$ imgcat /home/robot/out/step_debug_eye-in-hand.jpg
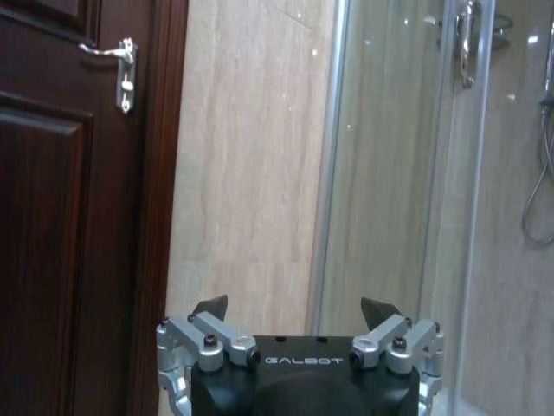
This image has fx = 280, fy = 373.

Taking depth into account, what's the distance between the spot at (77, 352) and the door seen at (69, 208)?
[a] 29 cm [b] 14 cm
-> a
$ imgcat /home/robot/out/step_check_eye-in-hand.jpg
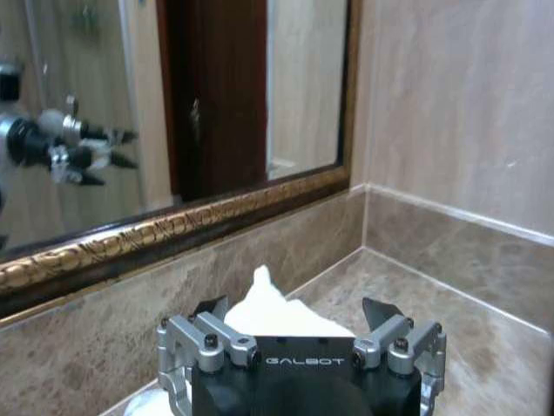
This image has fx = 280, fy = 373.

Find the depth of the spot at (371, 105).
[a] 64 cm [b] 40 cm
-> a
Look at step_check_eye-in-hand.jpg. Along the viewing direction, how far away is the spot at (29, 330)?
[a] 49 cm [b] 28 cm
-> b
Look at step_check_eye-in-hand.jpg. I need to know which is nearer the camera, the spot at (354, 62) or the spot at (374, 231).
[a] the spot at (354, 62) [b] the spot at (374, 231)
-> a
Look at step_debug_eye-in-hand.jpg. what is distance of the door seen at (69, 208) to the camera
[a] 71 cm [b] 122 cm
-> a
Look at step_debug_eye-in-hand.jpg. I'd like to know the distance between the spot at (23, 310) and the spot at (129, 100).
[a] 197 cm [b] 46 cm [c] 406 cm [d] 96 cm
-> b
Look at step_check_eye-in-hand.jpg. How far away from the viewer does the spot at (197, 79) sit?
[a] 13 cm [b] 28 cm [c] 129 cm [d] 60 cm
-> c
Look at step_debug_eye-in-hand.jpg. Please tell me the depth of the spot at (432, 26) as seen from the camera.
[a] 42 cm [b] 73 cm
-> b
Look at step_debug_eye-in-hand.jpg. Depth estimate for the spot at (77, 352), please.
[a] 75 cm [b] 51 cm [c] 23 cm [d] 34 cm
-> a
